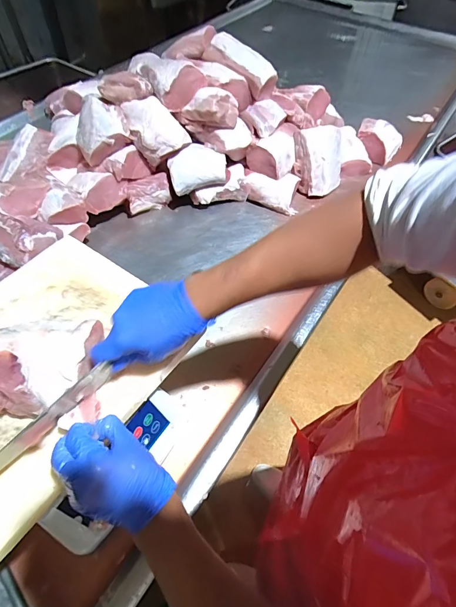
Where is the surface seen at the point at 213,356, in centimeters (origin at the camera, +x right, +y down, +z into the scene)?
(-2.8, 9.9, 66.2)

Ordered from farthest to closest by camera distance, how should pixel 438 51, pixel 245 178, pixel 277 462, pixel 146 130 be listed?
pixel 438 51, pixel 277 462, pixel 245 178, pixel 146 130

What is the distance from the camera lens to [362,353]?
63.68 inches

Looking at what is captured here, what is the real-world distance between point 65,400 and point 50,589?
0.934ft

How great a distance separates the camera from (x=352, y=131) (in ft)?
3.369

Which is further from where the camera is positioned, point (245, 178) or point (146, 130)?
point (245, 178)

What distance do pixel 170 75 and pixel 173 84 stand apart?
19 millimetres

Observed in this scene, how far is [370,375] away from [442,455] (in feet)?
4.843

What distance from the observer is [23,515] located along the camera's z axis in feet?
1.212

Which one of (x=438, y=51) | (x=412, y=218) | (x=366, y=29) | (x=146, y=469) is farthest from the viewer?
(x=366, y=29)

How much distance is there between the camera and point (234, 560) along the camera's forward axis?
1197mm

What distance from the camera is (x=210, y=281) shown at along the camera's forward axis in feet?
1.229

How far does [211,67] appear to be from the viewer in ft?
2.896

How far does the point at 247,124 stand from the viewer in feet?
3.012

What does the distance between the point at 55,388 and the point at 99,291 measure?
18.8 cm

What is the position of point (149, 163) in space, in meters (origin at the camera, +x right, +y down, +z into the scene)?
(-0.194, -0.347, 0.869)

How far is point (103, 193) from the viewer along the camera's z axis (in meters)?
0.825

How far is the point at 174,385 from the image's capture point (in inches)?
24.34

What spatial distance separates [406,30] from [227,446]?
2138mm

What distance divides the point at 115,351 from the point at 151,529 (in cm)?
18.4

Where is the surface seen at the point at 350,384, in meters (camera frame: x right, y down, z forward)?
(0.541, 0.359, 1.547)

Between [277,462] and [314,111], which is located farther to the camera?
[277,462]

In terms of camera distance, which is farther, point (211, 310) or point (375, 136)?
point (375, 136)
